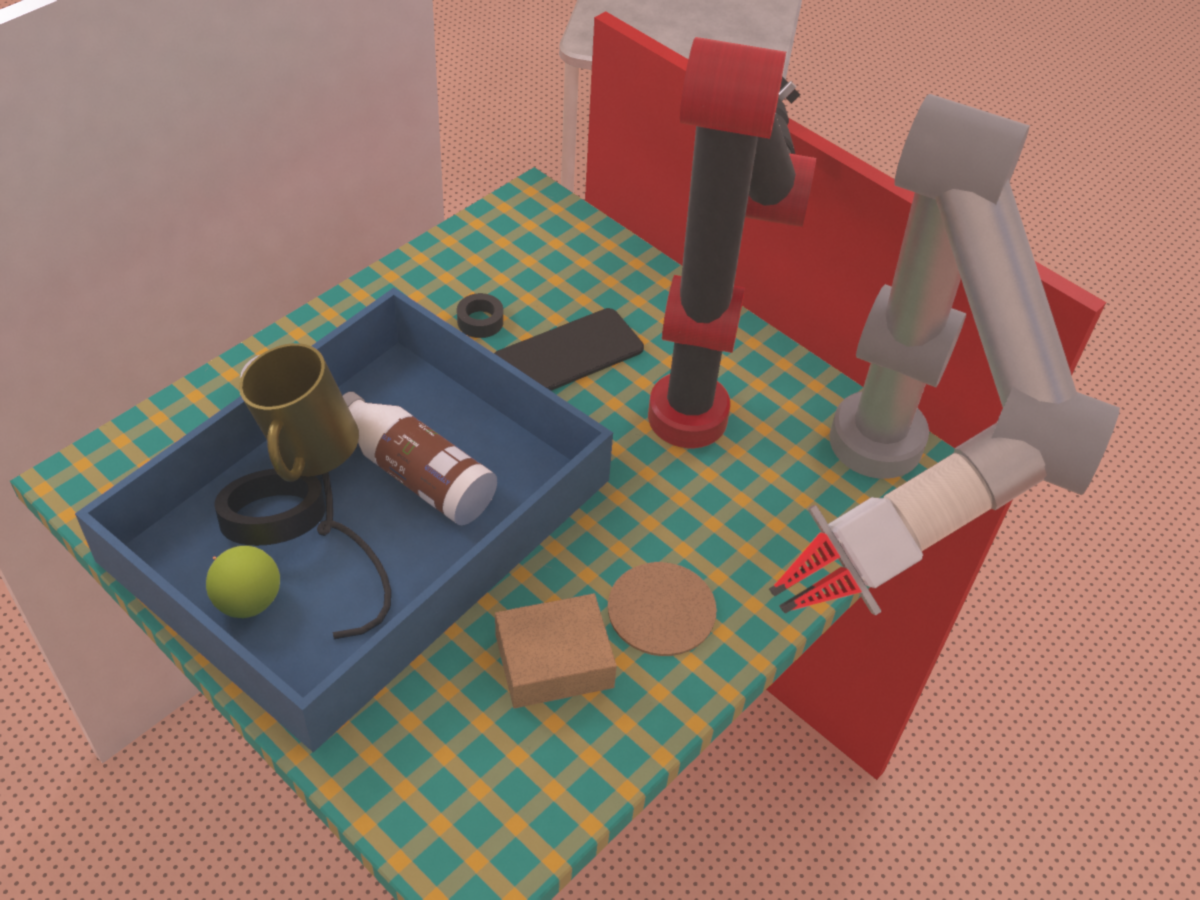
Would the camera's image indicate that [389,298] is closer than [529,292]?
Yes

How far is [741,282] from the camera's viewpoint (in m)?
1.670

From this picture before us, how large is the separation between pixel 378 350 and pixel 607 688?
0.468m

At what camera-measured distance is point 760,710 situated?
217.3 centimetres

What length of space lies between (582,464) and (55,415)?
69.8 cm

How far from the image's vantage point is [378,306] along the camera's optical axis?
1.384m

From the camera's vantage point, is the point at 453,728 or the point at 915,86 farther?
the point at 915,86

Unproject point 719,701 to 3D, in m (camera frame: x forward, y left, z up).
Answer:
(1.191, -0.107, -0.225)

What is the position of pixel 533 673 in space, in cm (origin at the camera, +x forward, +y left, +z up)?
(115.4, 5.8, -19.4)

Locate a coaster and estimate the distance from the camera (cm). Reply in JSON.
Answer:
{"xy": [662, 609], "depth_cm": 124.5}

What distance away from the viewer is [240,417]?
1299 mm

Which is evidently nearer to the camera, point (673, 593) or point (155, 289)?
point (673, 593)

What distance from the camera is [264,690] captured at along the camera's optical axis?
3.689 feet

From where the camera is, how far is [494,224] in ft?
5.203

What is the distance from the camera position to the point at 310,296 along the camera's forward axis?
1789 mm

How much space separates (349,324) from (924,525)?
63.8cm

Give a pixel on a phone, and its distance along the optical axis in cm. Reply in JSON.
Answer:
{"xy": [574, 349], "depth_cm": 144.9}

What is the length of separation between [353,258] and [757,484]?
2.419 feet

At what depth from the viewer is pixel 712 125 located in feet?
3.296
